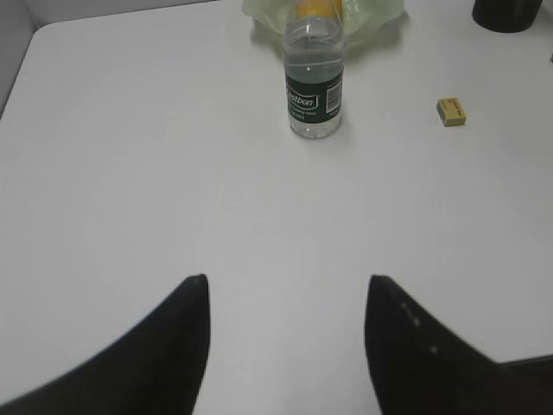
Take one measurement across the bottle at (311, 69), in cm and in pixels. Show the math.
Physical span ~ 5.4 cm
Edge pixels: (285, 69), (342, 69)
Span in pixels = 342 - 285 = 57 px
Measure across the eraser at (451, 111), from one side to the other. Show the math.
Physical span ~ 2.5 cm
Edge pixels: (440, 117), (462, 107)
Span in pixels = sqrt((462 - 440)**2 + (117 - 107)**2) = 24 px
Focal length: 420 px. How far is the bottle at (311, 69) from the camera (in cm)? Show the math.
Distance from the camera = focal length * physical span / span in pixels = 420 * 5.4 / 57 = 39.8 cm
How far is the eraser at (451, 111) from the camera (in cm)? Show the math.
Distance from the camera = focal length * physical span / span in pixels = 420 * 2.5 / 24 = 43.8 cm
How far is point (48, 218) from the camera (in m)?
0.42
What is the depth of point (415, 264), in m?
0.36
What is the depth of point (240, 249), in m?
0.39
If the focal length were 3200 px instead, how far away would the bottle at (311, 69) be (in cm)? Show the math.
Distance from the camera = focal length * physical span / span in pixels = 3200 * 5.4 / 57 = 303.2 cm
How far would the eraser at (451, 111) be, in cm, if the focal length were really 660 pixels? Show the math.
Distance from the camera = focal length * physical span / span in pixels = 660 * 2.5 / 24 = 68.8 cm
